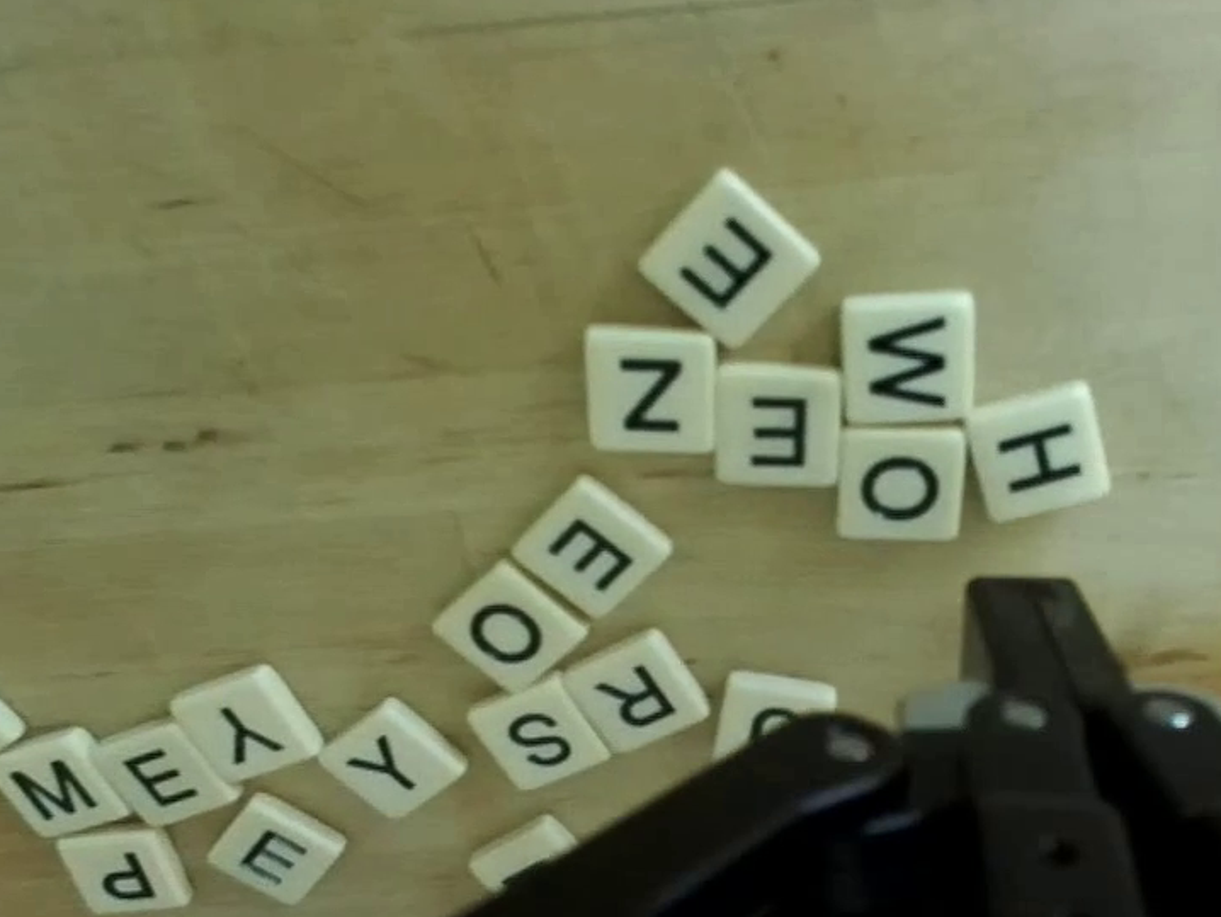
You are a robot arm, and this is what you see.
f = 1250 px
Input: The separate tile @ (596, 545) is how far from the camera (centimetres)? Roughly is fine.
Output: I'd estimate 19cm.
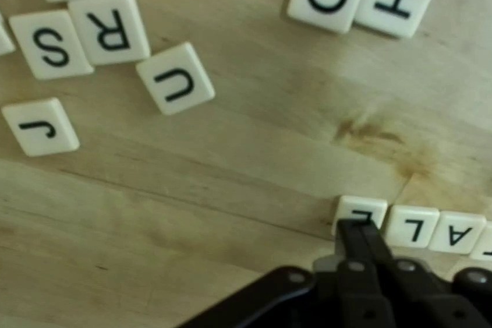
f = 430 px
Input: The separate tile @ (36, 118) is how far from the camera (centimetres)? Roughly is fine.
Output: I'd estimate 14cm.
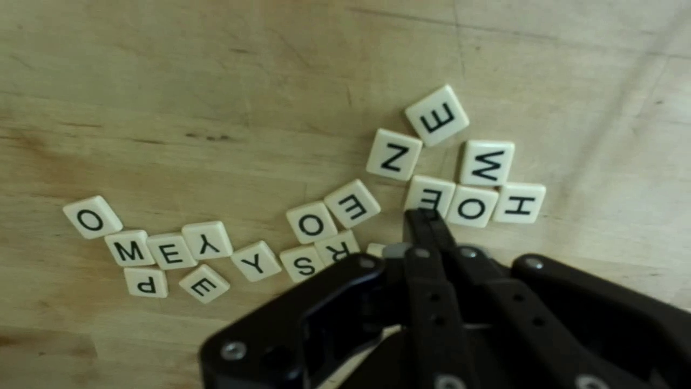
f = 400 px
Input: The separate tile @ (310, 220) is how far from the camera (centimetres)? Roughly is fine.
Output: I'd estimate 18cm.
